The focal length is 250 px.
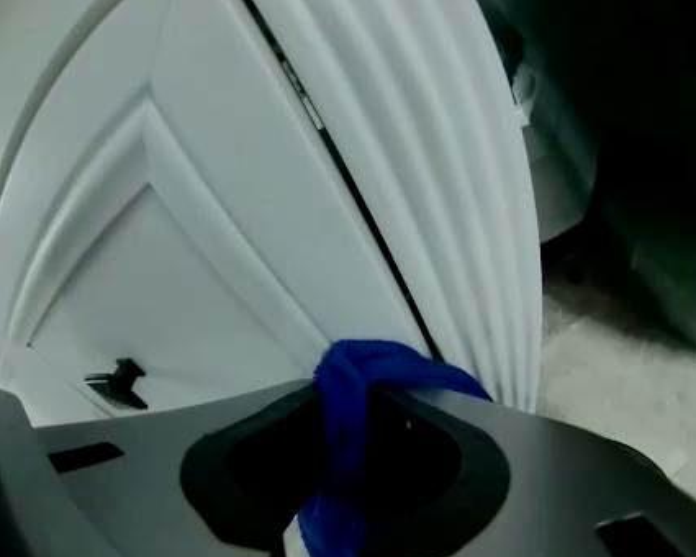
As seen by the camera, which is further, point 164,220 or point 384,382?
point 384,382

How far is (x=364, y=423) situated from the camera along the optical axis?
101 millimetres

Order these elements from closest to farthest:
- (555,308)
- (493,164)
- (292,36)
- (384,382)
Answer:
(292,36), (493,164), (384,382), (555,308)

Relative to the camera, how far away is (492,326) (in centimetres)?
9.8

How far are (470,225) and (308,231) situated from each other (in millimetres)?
50

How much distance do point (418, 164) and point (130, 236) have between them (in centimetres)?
9.9

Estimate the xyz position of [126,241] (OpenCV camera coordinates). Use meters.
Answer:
(-0.080, -0.012, 0.071)

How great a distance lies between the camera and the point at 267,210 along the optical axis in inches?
2.53

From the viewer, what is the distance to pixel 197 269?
80 mm

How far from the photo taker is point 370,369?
10.2 cm

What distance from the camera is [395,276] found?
0.083m

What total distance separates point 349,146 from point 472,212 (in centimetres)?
4.2

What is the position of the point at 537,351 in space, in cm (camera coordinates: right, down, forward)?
(10.3, 4.1, 11.4)

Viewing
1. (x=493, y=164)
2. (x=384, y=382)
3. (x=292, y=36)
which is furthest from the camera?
(x=384, y=382)

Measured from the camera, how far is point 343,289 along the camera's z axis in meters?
0.080

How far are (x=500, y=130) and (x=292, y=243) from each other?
0.228 feet

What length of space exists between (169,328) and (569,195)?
2.687 feet

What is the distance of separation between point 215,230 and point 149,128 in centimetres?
3.4

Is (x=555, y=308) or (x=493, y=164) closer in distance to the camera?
(x=493, y=164)

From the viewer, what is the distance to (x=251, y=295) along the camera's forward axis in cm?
8.1

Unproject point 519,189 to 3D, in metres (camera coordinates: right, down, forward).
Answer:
(0.056, -0.028, 0.067)

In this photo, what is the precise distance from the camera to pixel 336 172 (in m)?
0.062

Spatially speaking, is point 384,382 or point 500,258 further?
point 384,382
